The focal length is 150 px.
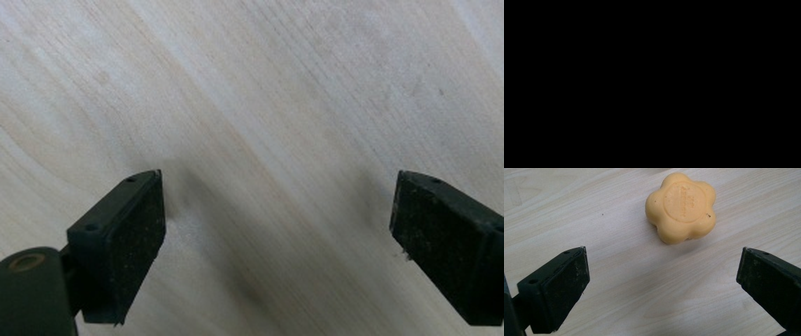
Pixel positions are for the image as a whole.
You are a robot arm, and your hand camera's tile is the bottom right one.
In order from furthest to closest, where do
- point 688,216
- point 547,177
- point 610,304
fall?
point 547,177 > point 610,304 > point 688,216

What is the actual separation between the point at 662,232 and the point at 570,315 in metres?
0.118

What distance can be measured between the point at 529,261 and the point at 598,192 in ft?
0.329

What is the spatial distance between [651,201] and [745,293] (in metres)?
0.130

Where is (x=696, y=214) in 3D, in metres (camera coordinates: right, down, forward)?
(0.036, -0.031, 0.127)

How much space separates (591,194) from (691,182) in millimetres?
106

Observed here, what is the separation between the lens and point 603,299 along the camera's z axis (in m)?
0.148

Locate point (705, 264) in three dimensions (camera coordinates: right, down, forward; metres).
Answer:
(0.055, 0.013, 0.157)

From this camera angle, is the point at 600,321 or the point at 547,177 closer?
the point at 600,321

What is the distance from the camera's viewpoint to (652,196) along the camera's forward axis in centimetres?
12.9

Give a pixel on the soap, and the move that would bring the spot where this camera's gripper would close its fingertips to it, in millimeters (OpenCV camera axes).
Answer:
(681, 207), offset (14, -39, 15)

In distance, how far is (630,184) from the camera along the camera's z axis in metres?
0.170

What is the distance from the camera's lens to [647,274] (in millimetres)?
154

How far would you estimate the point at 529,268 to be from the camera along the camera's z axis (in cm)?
15.1

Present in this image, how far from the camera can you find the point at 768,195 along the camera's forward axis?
0.567ft

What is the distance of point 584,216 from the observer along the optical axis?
0.162m

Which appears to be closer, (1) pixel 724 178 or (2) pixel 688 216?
(2) pixel 688 216

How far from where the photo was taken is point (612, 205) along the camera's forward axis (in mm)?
165
